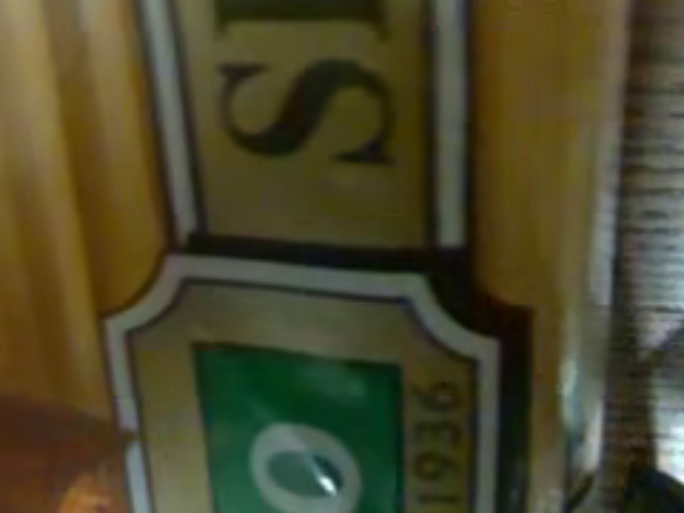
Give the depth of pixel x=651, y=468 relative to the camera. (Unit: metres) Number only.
0.099
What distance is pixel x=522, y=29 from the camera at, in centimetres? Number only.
4.7
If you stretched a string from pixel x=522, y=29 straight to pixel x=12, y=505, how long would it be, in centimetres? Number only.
4.6
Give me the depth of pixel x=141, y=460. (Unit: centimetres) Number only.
6.1
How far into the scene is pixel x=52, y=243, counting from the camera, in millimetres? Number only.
54
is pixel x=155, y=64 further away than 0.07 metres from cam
no
